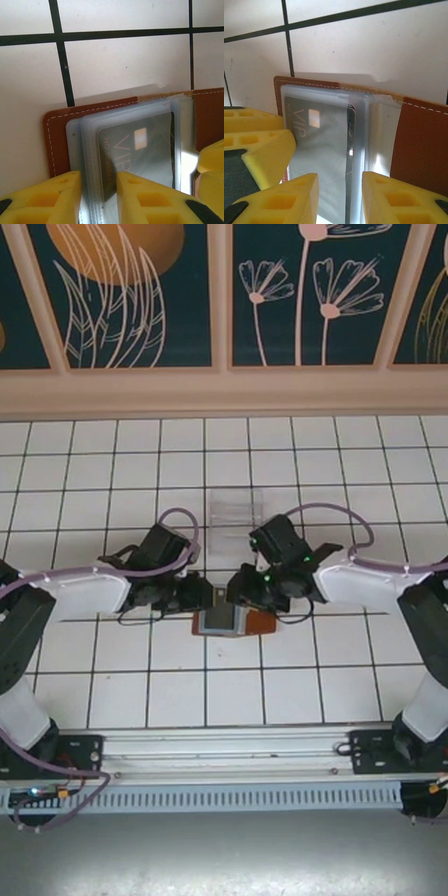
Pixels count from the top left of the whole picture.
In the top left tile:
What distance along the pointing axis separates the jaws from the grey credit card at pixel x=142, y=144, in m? 0.017
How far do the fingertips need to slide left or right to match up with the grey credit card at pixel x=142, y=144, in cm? right by 2.5
